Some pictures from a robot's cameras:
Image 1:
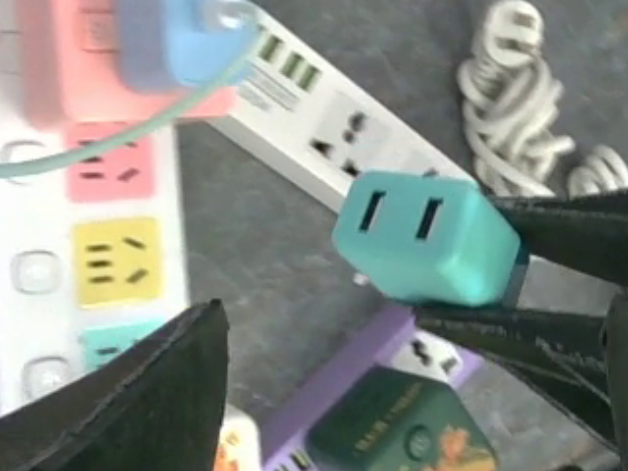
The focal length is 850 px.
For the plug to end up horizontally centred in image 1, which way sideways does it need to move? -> Left
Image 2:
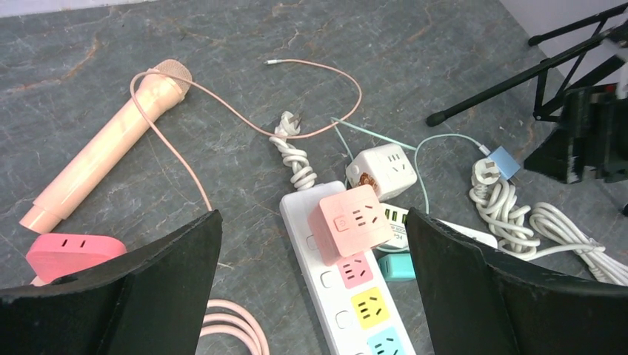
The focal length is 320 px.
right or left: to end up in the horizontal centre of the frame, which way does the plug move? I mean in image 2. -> Left
